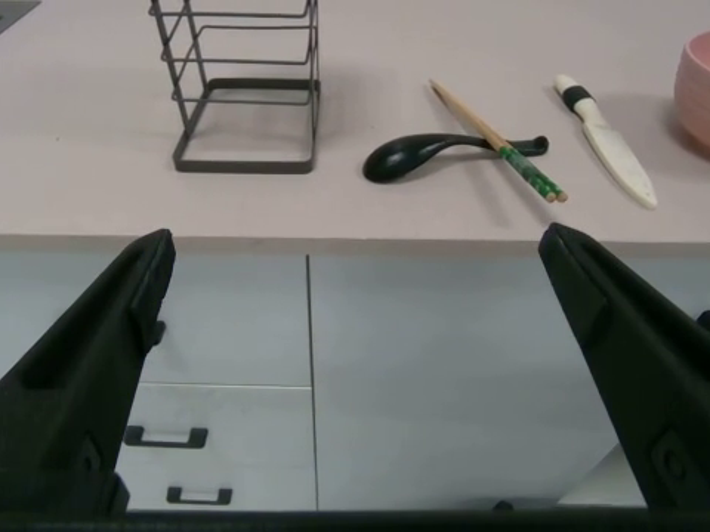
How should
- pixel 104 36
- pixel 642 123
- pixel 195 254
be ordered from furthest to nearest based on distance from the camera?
pixel 104 36
pixel 642 123
pixel 195 254

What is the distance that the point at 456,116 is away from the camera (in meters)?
0.475

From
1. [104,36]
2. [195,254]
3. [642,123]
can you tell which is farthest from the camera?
[104,36]

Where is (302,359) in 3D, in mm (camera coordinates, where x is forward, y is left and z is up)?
(473, 53, -92)

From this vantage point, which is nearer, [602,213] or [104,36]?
[602,213]

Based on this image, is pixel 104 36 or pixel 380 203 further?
pixel 104 36

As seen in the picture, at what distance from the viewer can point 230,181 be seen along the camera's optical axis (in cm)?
38.8

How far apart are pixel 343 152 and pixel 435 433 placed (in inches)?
14.52

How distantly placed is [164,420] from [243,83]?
40.1cm

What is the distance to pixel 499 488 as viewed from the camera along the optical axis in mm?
751

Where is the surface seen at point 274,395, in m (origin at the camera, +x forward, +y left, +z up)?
(0.525, 0.089, -0.142)

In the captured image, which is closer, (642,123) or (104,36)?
(642,123)

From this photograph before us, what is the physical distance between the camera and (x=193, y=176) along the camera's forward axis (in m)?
0.392

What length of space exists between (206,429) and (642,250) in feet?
1.643

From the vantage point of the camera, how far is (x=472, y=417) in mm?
570

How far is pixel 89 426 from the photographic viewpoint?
0.257 ft

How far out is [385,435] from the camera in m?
0.602

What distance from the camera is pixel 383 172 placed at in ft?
1.270

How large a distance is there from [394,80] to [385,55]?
0.068 meters

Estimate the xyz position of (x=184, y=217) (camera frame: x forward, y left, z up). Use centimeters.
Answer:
(35.5, 12.8, 3.6)

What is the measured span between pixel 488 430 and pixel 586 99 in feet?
1.261

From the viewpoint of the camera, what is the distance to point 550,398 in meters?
0.539
